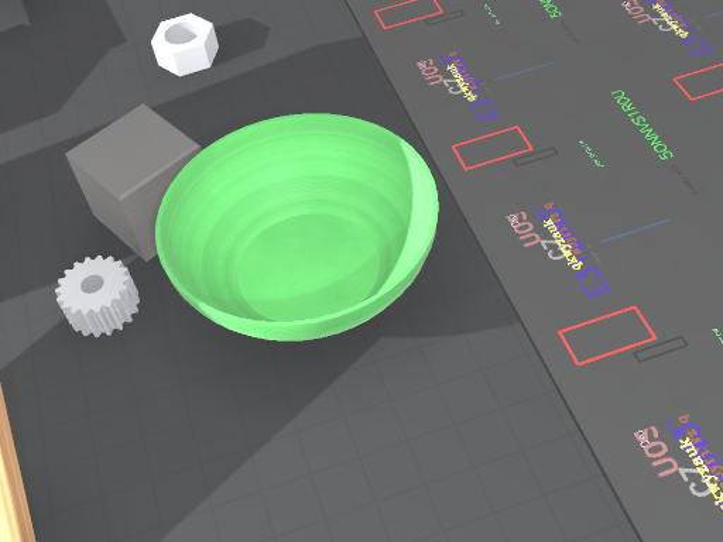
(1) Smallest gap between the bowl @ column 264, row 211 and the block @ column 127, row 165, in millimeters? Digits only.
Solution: 6
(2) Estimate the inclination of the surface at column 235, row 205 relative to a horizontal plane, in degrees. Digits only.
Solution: 47
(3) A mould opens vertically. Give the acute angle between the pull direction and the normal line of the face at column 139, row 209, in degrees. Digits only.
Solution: 90
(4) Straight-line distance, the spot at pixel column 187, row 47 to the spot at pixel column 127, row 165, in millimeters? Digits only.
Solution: 127
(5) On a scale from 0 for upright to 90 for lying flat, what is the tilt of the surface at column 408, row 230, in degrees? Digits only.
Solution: 42
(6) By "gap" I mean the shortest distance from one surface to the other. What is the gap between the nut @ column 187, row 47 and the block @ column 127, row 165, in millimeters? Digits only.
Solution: 74
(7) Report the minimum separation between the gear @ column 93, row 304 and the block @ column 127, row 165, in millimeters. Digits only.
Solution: 13
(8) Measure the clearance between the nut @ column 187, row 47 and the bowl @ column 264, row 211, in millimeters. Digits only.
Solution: 115
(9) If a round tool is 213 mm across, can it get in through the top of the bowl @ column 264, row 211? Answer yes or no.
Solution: No.
